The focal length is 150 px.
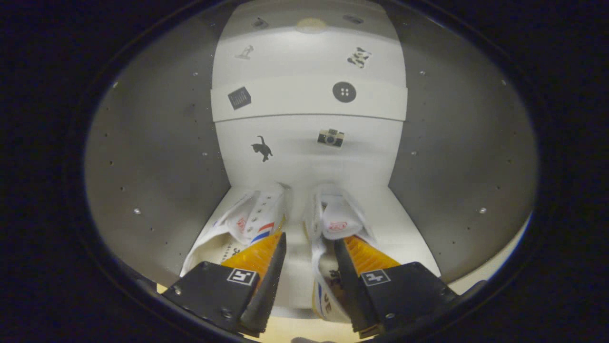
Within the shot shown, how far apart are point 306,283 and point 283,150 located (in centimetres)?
21.6

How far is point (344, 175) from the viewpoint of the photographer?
10.49 inches

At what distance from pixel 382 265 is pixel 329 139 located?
20.6cm

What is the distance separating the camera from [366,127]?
0.726 ft

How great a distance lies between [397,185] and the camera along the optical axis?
249 mm

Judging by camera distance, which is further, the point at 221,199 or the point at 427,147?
the point at 221,199

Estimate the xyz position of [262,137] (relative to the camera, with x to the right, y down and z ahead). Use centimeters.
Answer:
(-7.4, -6.6, 23.2)

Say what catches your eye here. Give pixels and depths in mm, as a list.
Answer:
- dark square (239, 97): 196 mm
- round black button (344, 92): 193 mm
- open white shoe cabinet (292, 152): 246 mm
- black cat (262, 147): 242 mm

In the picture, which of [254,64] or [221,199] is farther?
[221,199]

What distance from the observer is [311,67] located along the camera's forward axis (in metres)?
0.17

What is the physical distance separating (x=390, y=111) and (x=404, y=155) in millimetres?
89

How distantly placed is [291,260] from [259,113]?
234 millimetres

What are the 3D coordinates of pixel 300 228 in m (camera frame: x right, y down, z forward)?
(-0.011, 0.085, 0.196)

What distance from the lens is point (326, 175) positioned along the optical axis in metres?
0.27

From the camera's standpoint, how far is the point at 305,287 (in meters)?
0.11

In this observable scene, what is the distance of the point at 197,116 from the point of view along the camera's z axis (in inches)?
6.72

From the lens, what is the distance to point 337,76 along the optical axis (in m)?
0.18

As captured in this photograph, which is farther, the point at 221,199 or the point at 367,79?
the point at 221,199
